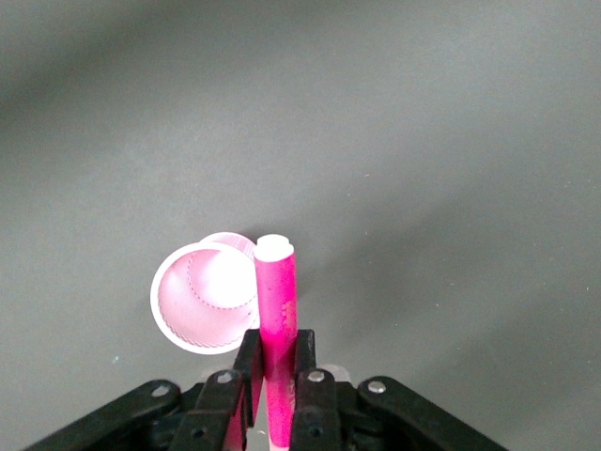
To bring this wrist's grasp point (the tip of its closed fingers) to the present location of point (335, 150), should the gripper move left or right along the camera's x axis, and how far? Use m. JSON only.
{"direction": "right", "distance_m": 0.043}

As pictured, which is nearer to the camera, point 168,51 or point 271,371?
point 271,371

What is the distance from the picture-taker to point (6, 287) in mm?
359

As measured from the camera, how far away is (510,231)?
15.38 inches

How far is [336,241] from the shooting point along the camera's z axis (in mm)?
378

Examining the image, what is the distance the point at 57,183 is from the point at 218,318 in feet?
0.673

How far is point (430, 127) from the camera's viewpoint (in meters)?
0.372

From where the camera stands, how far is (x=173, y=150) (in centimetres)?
35.6

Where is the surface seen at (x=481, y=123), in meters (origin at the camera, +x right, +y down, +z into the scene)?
(0.185, -0.110, 0.376)

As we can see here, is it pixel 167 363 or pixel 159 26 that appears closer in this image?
pixel 159 26

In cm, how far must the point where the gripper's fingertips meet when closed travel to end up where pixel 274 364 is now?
2.1

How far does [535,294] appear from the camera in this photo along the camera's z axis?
40.1 centimetres

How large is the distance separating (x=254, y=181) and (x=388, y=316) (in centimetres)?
20.1

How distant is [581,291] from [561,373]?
0.097m

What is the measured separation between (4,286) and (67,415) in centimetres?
14.8

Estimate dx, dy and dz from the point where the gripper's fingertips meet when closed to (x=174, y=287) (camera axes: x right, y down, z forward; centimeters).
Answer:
(-9.9, -1.3, 14.4)

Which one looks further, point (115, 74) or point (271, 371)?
point (115, 74)

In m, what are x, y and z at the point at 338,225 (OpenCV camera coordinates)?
(0.036, -0.005, 0.376)

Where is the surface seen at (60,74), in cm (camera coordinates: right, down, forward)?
(-23.0, -14.7, 34.2)

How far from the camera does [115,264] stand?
1.194ft

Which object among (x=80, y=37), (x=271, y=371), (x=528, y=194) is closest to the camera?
(x=271, y=371)

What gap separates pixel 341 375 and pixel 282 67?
1.064ft

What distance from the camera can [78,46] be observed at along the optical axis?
340 mm

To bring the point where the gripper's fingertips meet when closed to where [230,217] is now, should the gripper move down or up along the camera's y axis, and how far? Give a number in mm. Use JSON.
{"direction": "up", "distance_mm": 74}

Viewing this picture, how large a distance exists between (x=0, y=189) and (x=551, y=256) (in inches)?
22.53

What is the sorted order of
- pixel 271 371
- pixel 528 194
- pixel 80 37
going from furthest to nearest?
1. pixel 528 194
2. pixel 80 37
3. pixel 271 371

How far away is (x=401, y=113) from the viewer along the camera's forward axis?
36.8cm
